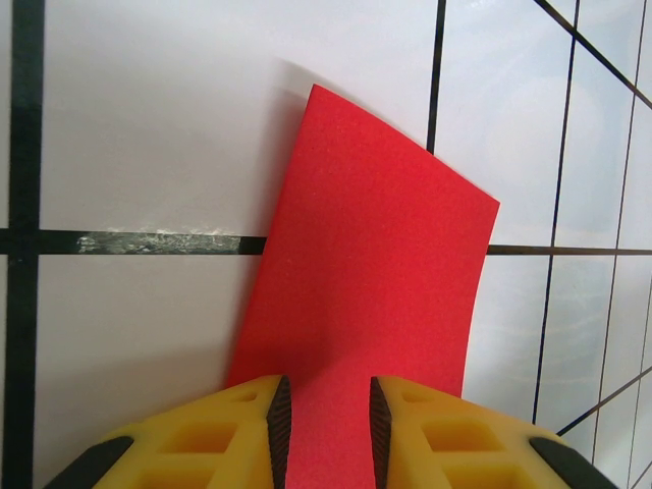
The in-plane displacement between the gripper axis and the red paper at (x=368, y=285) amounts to 0.010 metres right and 0.014 metres up.
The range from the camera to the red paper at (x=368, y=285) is 0.110 metres.
